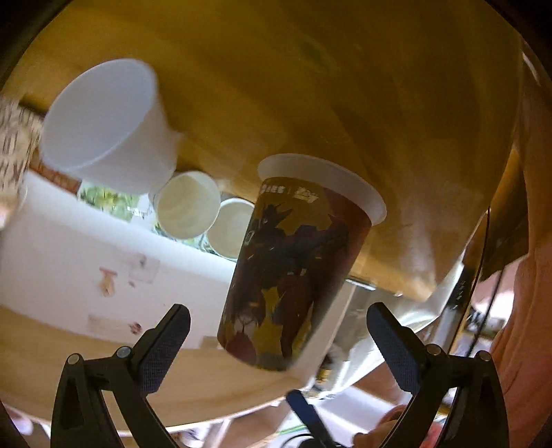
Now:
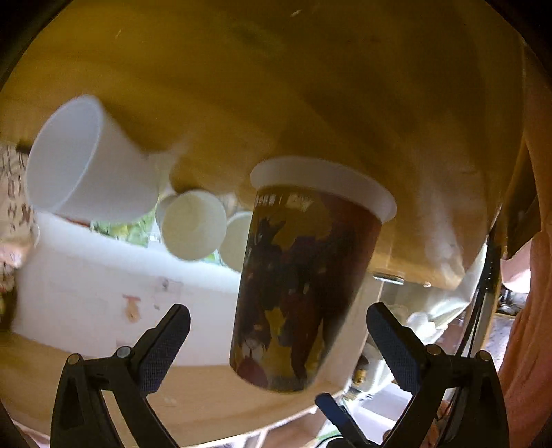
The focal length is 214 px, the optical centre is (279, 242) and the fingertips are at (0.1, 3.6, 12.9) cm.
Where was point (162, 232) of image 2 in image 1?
[156, 209]
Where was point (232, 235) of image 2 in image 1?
[220, 219]
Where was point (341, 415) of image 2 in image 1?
[309, 411]
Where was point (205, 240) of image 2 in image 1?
[196, 221]
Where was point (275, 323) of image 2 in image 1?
[271, 301]
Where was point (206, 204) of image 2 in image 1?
[202, 187]
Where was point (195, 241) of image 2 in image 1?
[186, 221]
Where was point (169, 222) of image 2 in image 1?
[165, 199]
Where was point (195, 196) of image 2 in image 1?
[193, 178]
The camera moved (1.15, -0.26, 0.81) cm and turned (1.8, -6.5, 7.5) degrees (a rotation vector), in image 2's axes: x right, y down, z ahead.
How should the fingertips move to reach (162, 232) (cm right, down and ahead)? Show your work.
Match in image 1: (156, 209)
Lens distortion: too large to triangulate
Estimated depth ≈ 16.2 cm
Right of the camera ≈ -9.9 cm
Down from the camera ≈ -0.9 cm
From the fingertips = (right, down, depth) − fingertips = (-9.9, -0.9, 16.2) − (0.1, 3.6, 12.9) = (-10.0, -4.5, 3.3) cm
Between the fingers? no
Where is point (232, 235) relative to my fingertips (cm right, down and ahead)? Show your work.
Match in image 1: (220, 219)
Lens distortion: small
With the camera's turn undone = (220, 219) rotated by (-1.8, 6.5, -7.5) degrees = (244, 232)
Shift in x = 244 − 232 = 12 px
Pixels from centre = 244 − 279 = -35 px
Depth = (focal length × move right − pixels from centre × move ahead) / shift = (214 × 1.15 − (-35) × 0.81) / 12 = (246.1 − (-28.35)) / 12 = 274.45 / 12 = 22.9 cm
Right of the camera = (x − centre x) × depth / focal length = (232 − 279) × 22.9 / 214 = -5.0 cm
Down from the camera = (y − centre y) × depth / focal length = (235 − 242) × 22.9 / 214 = -0.7 cm
From the fingertips = (right, down, depth) − fingertips = (-5.0, -0.7, 22.9) − (0.1, 3.6, 12.9) = (-5.1, -4.3, 10.0) cm
Between the fingers? no
